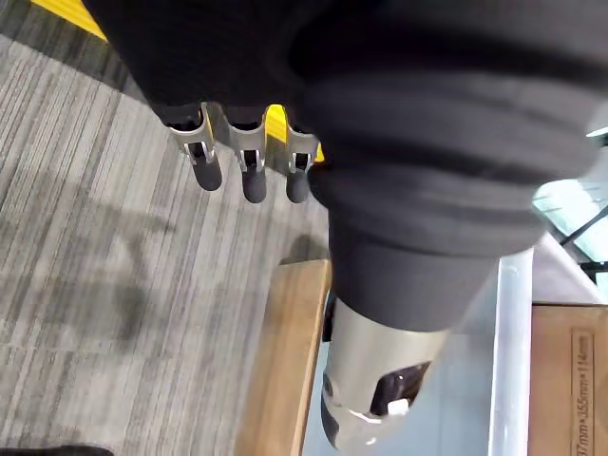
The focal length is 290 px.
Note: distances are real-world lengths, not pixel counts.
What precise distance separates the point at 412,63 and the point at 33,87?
24.53 inches

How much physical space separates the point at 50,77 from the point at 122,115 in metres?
0.105

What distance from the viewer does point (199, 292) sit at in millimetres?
537

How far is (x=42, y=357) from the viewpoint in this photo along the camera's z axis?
0.408 metres

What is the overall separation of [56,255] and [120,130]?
226mm

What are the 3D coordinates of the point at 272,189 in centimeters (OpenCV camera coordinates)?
(-9.0, -10.9, 65.5)

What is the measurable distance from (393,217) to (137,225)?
1.777ft

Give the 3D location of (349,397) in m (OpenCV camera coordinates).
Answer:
(0.010, 0.044, 0.078)

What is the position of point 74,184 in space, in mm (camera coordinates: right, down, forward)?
(-372, -82, 450)

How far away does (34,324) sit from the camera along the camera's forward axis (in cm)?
40.7

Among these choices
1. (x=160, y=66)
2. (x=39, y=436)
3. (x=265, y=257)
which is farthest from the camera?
(x=265, y=257)

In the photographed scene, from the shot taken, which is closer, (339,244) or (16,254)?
(339,244)

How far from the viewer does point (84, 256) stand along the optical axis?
448 millimetres

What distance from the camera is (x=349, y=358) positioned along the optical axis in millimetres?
73

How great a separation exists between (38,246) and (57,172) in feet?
0.379

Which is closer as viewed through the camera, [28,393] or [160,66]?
[160,66]

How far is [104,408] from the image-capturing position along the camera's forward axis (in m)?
0.439

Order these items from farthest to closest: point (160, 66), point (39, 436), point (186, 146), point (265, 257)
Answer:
point (265, 257) > point (39, 436) > point (186, 146) > point (160, 66)

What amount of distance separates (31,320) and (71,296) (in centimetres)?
5.4

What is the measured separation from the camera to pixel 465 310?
65mm

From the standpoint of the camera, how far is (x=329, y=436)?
9.1 cm

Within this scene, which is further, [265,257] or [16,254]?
[265,257]

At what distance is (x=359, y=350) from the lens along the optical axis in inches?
2.74
